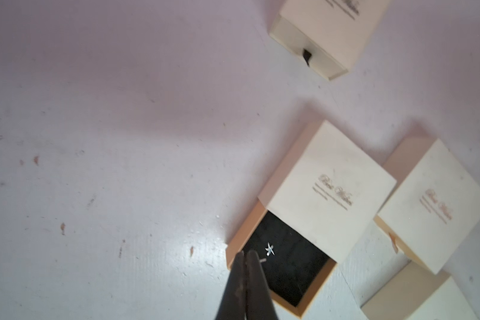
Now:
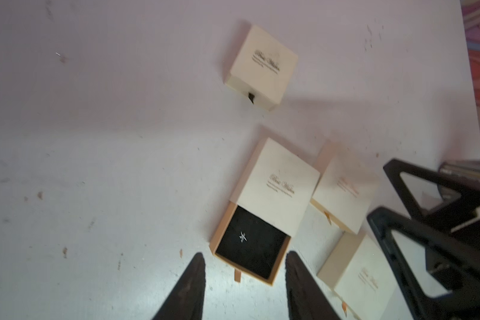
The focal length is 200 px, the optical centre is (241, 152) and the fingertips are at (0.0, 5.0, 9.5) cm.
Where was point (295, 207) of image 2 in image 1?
[351, 224]
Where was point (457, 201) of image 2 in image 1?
out of view
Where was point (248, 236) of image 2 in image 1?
[277, 249]
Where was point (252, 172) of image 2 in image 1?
[295, 168]
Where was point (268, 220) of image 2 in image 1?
[307, 236]
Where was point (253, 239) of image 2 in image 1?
[283, 253]
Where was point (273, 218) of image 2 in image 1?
[315, 234]
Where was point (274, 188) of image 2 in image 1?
[323, 194]
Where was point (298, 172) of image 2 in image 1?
[362, 176]
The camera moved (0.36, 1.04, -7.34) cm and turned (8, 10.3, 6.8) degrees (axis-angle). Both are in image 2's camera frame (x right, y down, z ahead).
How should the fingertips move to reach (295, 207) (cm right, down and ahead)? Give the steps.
In image 1: (351, 224)
Lens distortion: small
With the camera's turn undone = (351, 224) rotated by (-8, -10.3, -6.8) degrees = (321, 238)
Shift in y = 238 - 207 = 31 px
Pixels from centre = 238 - 152 = 86 px
Depth = (focal length * move down - pixels from centre * move ahead) / shift = (200 * 1.04 - 86 * (-7.34)) / 31 = (208 - (-631.24)) / 31 = 839.24 / 31 = 27.1 cm
Right of the camera ≈ 7.3 cm
Down from the camera ≈ 7.0 cm
From the fingertips = (right, down, depth) - fingertips = (7.3, 7.0, 27.1) - (0.0, 5.0, 9.5) = (7.3, 2.0, 17.6) cm
If I closed now, would that point be between the fingertips? no
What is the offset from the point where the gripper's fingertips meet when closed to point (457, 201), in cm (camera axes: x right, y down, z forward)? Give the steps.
In image 1: out of view, so can't triangulate
Estimated depth ≈ 18.8 cm
Right of the camera ≈ 20.3 cm
Down from the camera ≈ 4.4 cm
From the fingertips = (right, down, depth) - fingertips = (20.3, 4.4, 18.8) - (0.0, 5.0, 9.5) = (20.3, -0.6, 9.3) cm
If I closed now, would that point be between the fingertips? no
